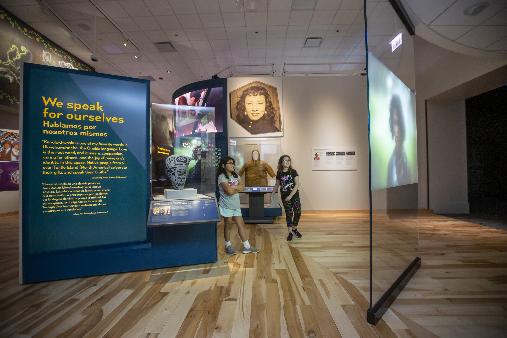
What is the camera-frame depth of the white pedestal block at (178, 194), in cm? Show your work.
Edges: (164, 194), (197, 193)
True span parallel to the image plane ≈ 39.0 cm
Span in the image = √((197 - 164)² + (194 - 193)²) = 33 px
Focal length ≈ 240 px
Distance = focal length · true span / span in the image = 240 · 39.0 / 33 = 283.6 cm
